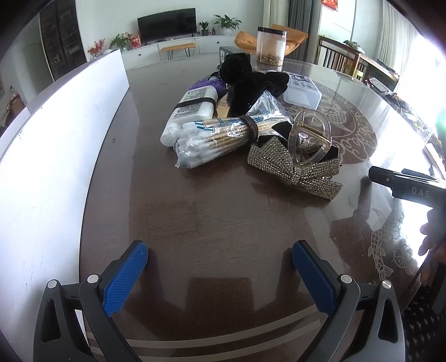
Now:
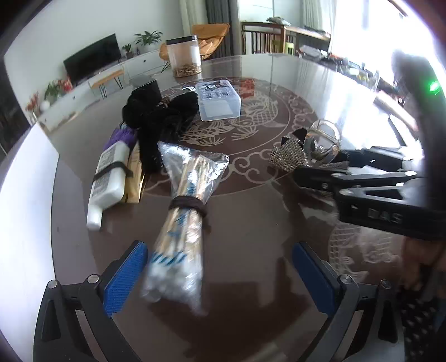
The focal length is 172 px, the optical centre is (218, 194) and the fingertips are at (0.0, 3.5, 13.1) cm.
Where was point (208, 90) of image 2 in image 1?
[295, 79]
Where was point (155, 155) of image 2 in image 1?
[249, 102]
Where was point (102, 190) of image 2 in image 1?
[189, 113]
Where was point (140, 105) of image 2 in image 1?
[242, 62]
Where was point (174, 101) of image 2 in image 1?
[271, 73]
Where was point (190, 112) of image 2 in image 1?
[280, 88]
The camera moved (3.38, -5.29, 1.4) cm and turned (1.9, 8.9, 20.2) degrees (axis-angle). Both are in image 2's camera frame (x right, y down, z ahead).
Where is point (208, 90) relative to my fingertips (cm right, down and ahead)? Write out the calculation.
In image 1: (295, 79)
Lens distortion: too large to triangulate
Depth by eye: about 19.8 cm
Right of the camera: about -1.4 cm
Down from the camera: about -13.8 cm
From the fingertips = (right, down, depth) - fingertips = (-1.4, -13.8, 19.8) - (0.0, 3.5, 13.1) = (-1.4, -17.3, 6.7) cm
Between the fingers? no
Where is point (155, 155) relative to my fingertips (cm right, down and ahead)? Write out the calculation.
In image 1: (249, 102)
Lens distortion: too large to triangulate
Depth by eye: about 16.2 cm
Right of the camera: about -6.4 cm
Down from the camera: about -3.9 cm
From the fingertips = (right, down, depth) - fingertips = (-6.4, -3.9, 16.2) - (0.0, 3.5, 13.1) = (-6.4, -7.4, 3.1) cm
Between the fingers? no
